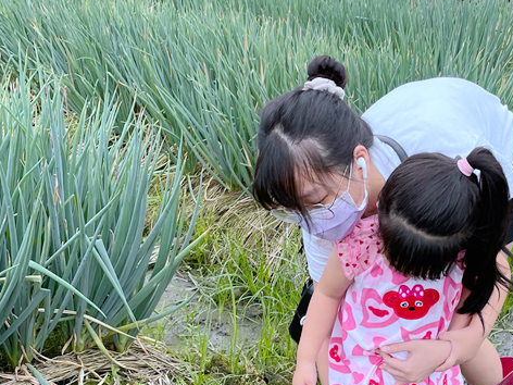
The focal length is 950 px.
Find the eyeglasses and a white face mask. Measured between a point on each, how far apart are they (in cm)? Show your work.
Eyeglasses: pixel (314, 209), depth ≈ 163.1 cm
White face mask: pixel (334, 212), depth ≈ 163.3 cm
Offset across the image ≈ 3.3 cm
Depth offset = 163.3 − 163.1 = 0.2 cm
Total distance = √(offset across the image² + depth offset²) = √(3.3² + 0.2²) = 3.3 cm
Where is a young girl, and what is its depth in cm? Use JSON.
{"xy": [384, 308], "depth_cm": 180.2}
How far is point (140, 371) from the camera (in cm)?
204.8
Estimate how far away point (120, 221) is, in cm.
199.3
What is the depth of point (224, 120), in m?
2.762
